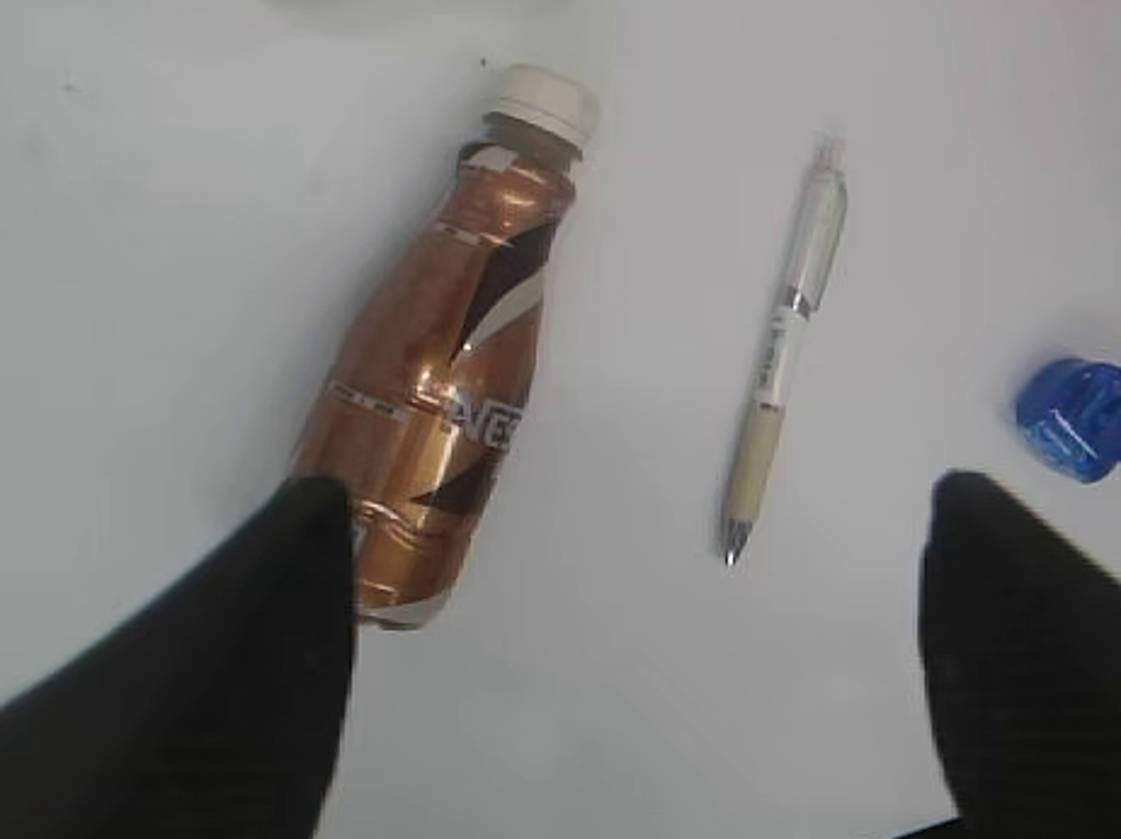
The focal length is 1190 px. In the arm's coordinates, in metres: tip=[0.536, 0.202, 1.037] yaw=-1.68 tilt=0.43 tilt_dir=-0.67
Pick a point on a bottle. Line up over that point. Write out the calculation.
Bottle: pixel (418, 408)
Going straight down, the gripper lands at: (443, 357)
Gap right in the picture ≈ -0.007 m
Gap up in the picture ≈ -0.014 m
Picture right, in the arm's axes = (cos(yaw), sin(yaw)) = (cos(-1.68), sin(-1.68)) = (-0.109, -0.994)
Picture up, in the arm's axes = (-sin(yaw), cos(yaw)) = (0.994, -0.109)
Move = gap right × picture right + gap up × picture up = -0.007 × (-0.109, -0.994) + (-0.014) × (0.994, -0.109) = (-0.013, 0.008) m
New position = tip + move = (0.536, 0.202) + (-0.013, 0.008) = (0.523, 0.210) m
Distance to move = √((-0.013)² + 0.008²) = 0.015 m
Lined up to begin with (within 0.02 m)? 0.015 < 0.02, so yes
